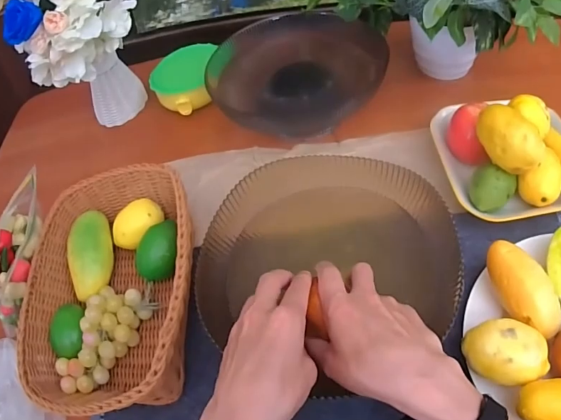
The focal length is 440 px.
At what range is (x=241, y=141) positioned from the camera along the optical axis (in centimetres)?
64.6

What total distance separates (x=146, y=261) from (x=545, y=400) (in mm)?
429

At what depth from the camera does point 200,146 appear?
665mm

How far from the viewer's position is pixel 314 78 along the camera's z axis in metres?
0.58

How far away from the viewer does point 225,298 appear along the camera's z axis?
1.537 feet

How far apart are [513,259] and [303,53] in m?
0.42

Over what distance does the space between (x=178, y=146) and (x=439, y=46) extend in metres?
0.44

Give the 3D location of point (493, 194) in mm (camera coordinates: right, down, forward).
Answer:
(238, -18, 454)

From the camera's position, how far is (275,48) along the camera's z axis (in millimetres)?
625

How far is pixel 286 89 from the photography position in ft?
1.93

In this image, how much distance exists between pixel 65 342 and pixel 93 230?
0.465 feet

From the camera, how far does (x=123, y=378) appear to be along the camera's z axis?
456 millimetres

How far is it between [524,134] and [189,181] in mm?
432

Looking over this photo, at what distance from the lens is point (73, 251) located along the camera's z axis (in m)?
0.49

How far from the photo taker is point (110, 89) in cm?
68.8

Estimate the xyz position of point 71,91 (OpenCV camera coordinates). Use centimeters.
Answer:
(-42.5, -22.8, 78.2)

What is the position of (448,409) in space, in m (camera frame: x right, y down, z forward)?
(0.111, 0.141, 0.268)

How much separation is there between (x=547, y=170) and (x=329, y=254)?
0.27m
